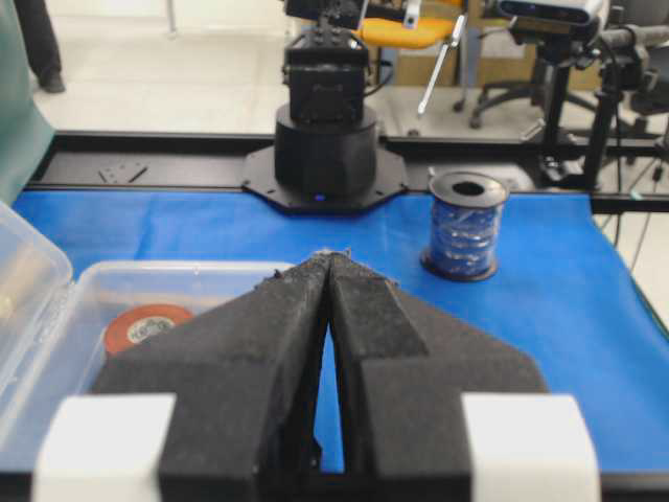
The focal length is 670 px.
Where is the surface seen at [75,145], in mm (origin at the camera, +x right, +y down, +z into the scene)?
(-319, -130, 857)

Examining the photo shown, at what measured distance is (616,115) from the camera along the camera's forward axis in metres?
0.793

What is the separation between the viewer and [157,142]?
0.861 metres

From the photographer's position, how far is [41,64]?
9.753 feet

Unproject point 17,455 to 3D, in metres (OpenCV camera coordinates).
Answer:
(-0.178, 0.121, 0.385)

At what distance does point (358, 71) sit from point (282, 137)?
0.356 ft

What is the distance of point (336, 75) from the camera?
0.672 meters

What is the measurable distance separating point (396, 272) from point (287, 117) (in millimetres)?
218

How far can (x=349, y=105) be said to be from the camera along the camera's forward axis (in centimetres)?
69.6

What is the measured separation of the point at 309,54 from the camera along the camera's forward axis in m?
0.668

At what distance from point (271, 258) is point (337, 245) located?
6.9 cm

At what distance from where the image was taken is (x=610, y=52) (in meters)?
0.723

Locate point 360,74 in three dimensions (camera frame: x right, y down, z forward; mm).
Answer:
(38, -175, 677)

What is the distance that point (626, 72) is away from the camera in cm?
74.8

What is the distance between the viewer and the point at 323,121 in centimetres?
70.4

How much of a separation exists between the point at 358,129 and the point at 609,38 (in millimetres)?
299
